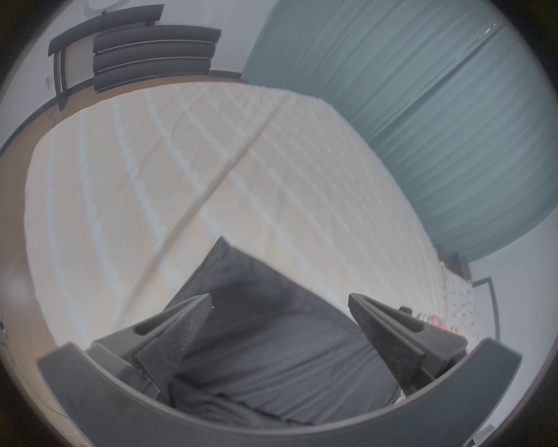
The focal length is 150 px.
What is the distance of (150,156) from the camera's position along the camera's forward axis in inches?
7.31

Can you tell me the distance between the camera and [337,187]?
391 millimetres

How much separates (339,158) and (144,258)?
0.581 meters

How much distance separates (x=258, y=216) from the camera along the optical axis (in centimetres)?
23.5

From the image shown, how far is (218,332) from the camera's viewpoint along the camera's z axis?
0.141 metres

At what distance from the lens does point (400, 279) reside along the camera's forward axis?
1.266 ft

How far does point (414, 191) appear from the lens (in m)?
1.065

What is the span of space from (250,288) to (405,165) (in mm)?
1539

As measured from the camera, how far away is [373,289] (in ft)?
0.978

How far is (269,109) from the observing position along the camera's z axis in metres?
0.417

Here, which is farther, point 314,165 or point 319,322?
point 314,165

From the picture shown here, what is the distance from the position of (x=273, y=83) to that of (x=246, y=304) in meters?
2.124

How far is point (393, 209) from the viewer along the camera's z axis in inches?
23.04

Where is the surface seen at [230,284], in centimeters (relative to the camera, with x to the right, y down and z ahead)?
(-5.8, 7.3, 16.9)

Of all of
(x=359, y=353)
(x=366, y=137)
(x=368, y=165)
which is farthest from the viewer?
(x=366, y=137)

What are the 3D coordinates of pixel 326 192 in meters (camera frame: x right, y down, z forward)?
(0.116, -0.074, 0.351)

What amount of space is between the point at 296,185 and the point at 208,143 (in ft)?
0.641

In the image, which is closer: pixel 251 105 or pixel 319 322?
pixel 319 322

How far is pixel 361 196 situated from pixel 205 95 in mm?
550

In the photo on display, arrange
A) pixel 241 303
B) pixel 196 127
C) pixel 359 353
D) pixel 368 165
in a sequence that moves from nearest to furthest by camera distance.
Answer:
pixel 241 303 → pixel 359 353 → pixel 196 127 → pixel 368 165

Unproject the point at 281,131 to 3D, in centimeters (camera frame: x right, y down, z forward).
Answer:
(0.8, -25.7, 38.4)

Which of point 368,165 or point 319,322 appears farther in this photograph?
point 368,165

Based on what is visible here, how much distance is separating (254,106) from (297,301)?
514mm
